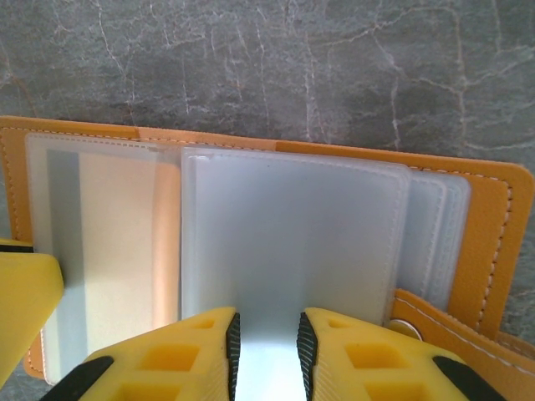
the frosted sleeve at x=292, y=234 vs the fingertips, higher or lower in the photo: higher
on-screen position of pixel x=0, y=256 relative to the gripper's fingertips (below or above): above
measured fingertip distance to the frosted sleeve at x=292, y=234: 0.03 m
